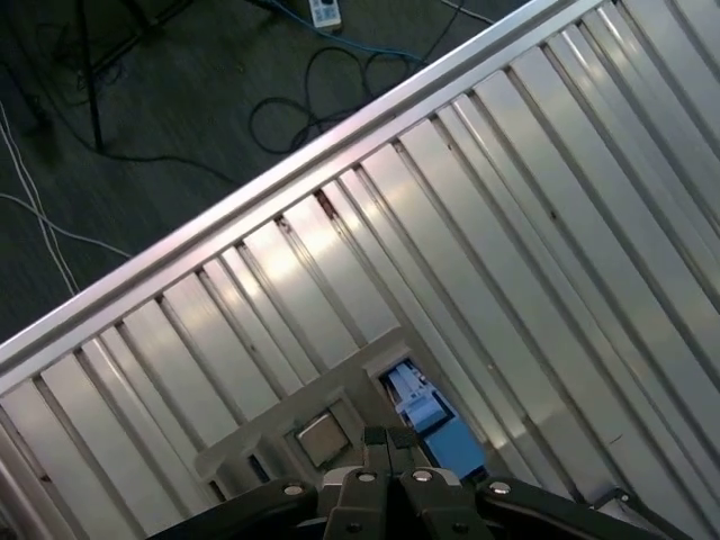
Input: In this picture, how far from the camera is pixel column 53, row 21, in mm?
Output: In camera coordinates, pixel column 53, row 21 has a depth of 1202 mm.
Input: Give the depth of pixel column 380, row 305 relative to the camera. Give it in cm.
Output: Pixel column 380, row 305 has a depth from the camera of 38.0 cm.
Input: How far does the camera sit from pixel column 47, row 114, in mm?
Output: Measured from the camera, pixel column 47, row 114 is 1194 mm away.
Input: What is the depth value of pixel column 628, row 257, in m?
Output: The camera is separated from pixel column 628, row 257 by 0.391 m.
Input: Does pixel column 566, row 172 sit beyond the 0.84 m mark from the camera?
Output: No.
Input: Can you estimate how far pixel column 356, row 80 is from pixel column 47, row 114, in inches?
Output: As the crow flies, pixel column 47, row 114 to pixel column 356, row 80 is 33.1 in.
